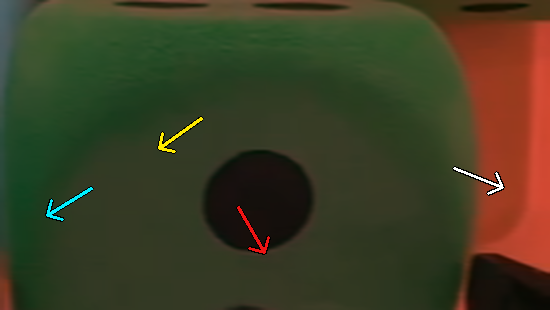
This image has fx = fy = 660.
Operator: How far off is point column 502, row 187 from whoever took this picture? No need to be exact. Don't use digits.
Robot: ten inches
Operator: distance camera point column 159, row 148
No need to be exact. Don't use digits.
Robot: four inches
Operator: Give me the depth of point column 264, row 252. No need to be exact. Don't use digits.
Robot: four inches
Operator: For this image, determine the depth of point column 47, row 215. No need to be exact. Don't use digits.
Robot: four inches
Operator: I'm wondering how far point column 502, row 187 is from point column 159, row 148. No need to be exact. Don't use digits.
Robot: seven inches
